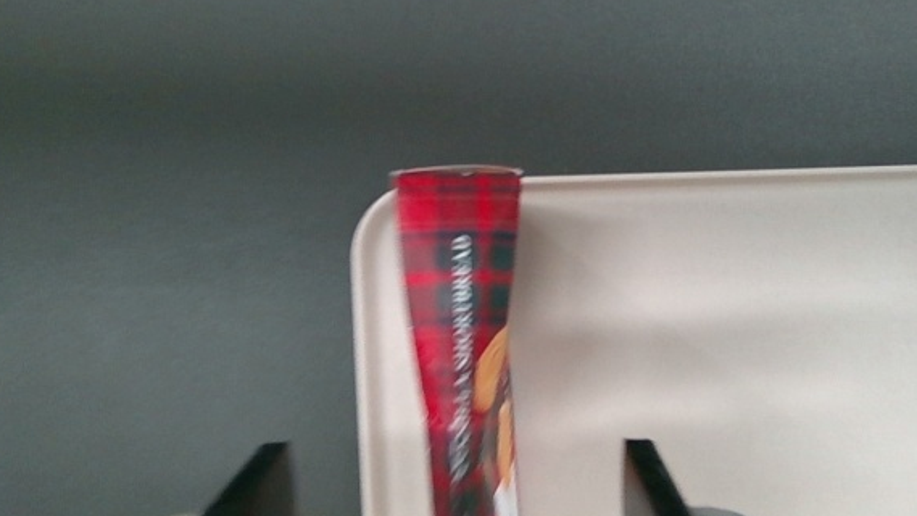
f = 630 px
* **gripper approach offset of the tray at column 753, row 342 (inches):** 5.6
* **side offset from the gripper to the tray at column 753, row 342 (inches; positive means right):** +5.4
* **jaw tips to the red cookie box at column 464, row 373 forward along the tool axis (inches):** 0.9
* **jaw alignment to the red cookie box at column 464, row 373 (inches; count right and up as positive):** +0.1, +0.5
